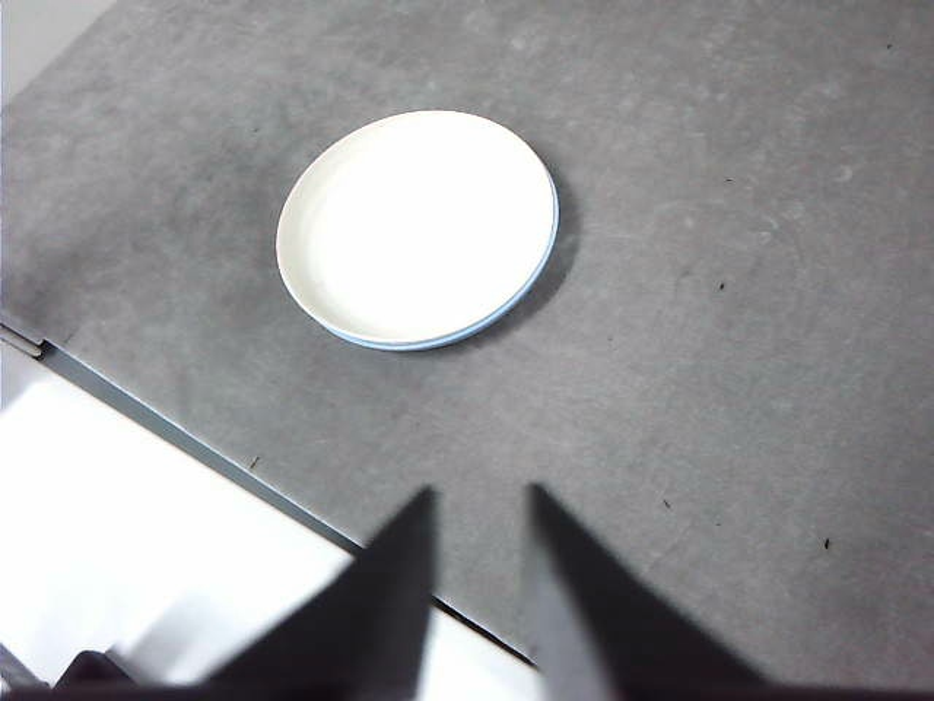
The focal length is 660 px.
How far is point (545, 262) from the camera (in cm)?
44.1
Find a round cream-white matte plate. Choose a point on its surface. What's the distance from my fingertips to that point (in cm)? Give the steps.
Where the fingertips would meet: pixel (484, 506), depth: about 12.3 cm
Round cream-white matte plate: pixel (419, 225), depth: about 49.3 cm
Ahead = object depth - fingertip depth = 49.3 - 12.3 = 37.0 cm
Right of the fingertips: about -4.5 cm
Down from the fingertips: about -12.2 cm
Straight-line distance = sqrt(ahead^2 + right^2 + down^2) = sqrt(37.0^2 + (-4.5)^2 + (-12.2)^2) = 39.2 cm
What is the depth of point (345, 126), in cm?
57.8
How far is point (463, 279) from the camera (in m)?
0.461
